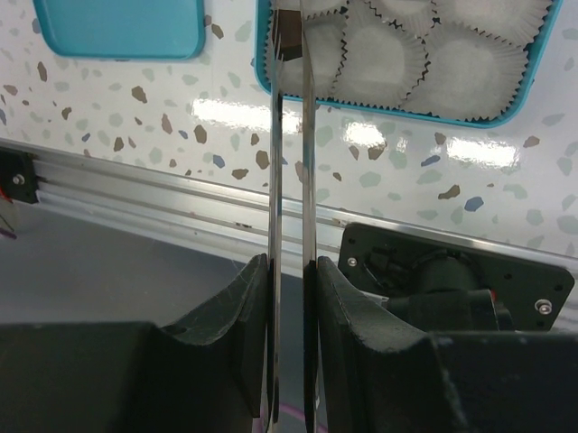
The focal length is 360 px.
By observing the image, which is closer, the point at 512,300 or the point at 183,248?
the point at 512,300

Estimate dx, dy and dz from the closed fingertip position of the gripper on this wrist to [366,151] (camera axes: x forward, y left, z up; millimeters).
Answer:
(166, -64, 81)

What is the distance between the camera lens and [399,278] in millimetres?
343

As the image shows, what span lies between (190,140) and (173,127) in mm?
21

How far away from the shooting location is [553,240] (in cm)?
29.8

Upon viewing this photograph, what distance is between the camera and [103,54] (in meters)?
0.355

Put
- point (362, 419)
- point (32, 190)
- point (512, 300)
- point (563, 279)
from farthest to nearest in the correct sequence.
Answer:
point (32, 190)
point (512, 300)
point (563, 279)
point (362, 419)

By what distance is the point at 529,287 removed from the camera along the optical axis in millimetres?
313

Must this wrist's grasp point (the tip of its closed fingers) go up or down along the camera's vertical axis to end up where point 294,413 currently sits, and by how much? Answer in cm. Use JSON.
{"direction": "down", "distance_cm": 21.4}

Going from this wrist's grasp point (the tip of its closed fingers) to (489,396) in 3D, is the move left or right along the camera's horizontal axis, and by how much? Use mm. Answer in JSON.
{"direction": "right", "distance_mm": 18}

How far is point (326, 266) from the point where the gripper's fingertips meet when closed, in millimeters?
25

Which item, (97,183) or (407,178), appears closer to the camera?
(407,178)

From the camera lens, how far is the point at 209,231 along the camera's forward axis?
40.6cm

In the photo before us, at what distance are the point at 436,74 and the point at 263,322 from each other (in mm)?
244

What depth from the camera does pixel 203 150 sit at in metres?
0.367

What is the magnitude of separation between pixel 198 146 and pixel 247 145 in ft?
0.187

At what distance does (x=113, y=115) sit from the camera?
1.262 feet

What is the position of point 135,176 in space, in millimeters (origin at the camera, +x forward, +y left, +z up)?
(408, 185, 53)

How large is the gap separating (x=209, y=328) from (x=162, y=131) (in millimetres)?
345

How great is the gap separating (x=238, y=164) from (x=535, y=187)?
0.870ft

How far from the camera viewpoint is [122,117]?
38.2 centimetres

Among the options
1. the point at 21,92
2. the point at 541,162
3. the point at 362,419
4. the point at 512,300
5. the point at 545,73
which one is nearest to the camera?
the point at 362,419

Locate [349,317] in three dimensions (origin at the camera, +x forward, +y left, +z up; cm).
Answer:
(8.2, -1.2, -2.2)

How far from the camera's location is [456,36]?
0.824 feet

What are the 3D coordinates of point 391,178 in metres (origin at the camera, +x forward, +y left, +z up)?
(0.319, -0.085, 0.039)

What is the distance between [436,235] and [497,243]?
0.051 m

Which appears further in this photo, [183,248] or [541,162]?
[183,248]
